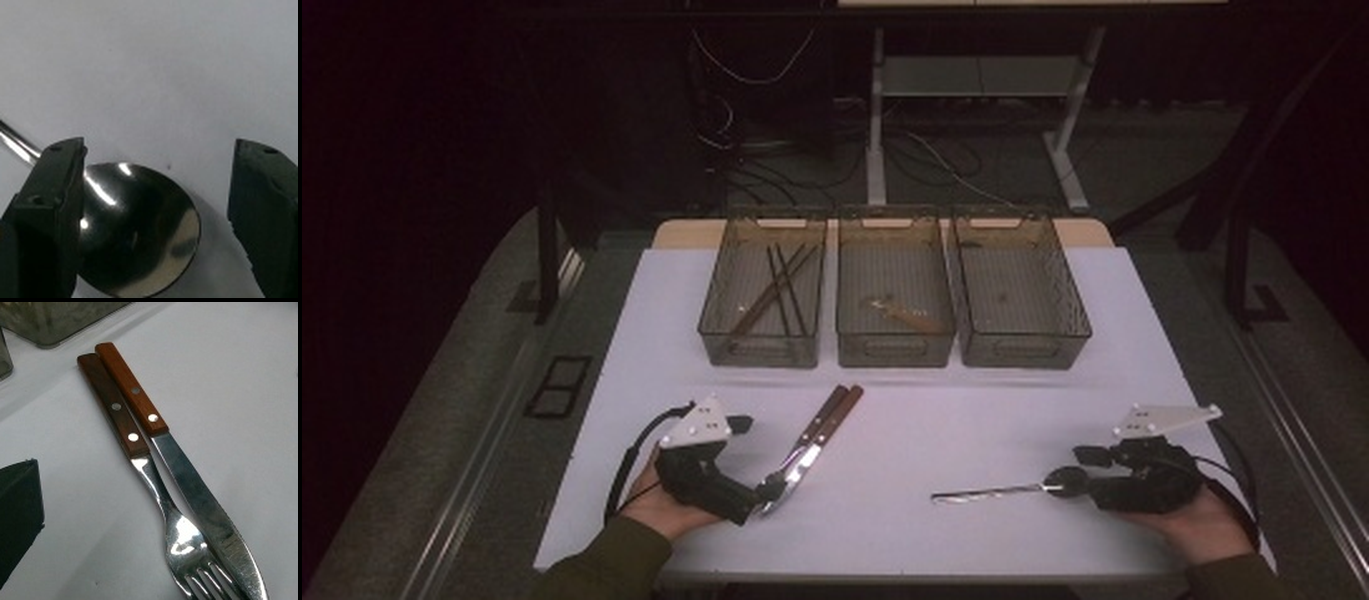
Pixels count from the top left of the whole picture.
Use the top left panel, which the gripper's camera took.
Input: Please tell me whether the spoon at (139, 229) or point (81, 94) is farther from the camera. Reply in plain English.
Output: Point (81, 94) sits farther back.
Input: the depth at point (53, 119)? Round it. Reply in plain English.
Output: 0.14 m or so.
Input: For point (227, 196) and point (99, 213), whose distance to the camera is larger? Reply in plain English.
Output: Probably point (227, 196).
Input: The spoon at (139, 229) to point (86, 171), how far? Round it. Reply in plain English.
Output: Close to 0.02 m.
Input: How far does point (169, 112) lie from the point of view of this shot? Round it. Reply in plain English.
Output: It's 0.14 m away.
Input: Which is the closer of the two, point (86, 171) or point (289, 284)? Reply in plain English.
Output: Point (289, 284) is closest.
